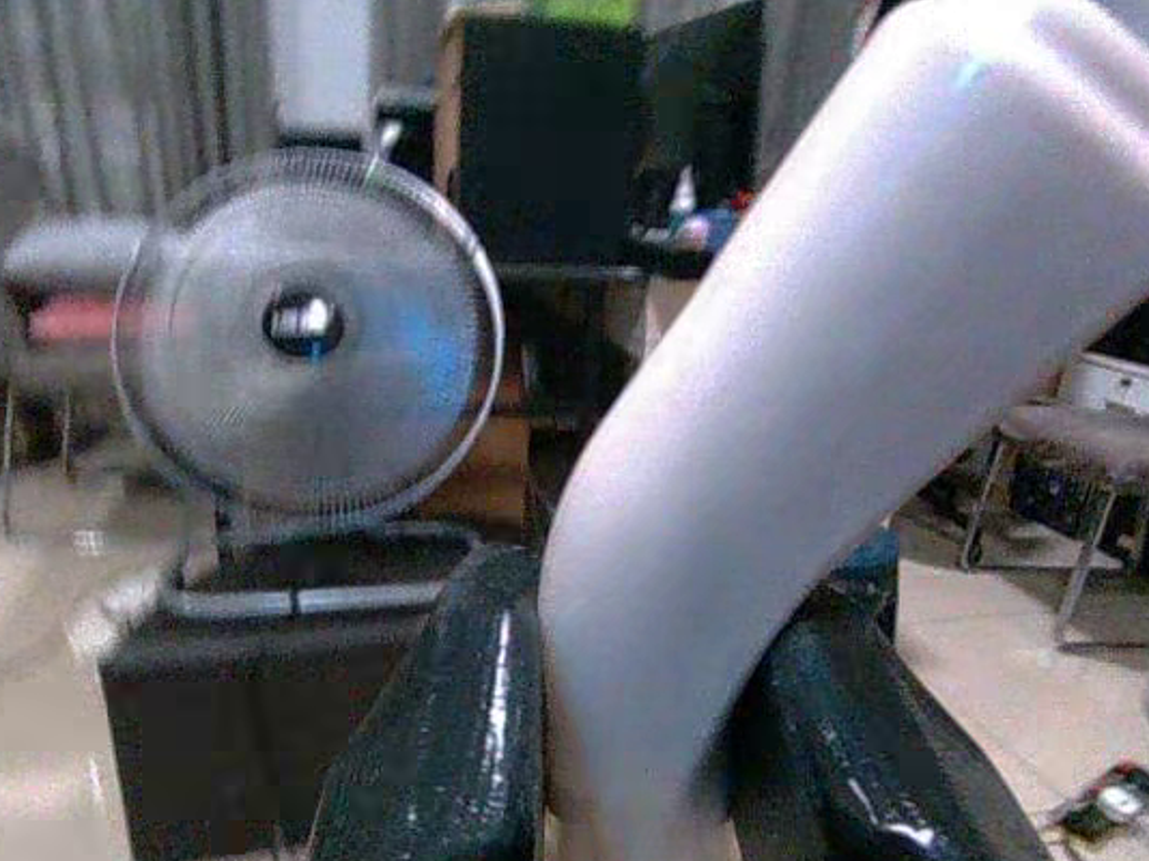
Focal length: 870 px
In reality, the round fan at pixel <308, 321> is 42.7 cm wide.
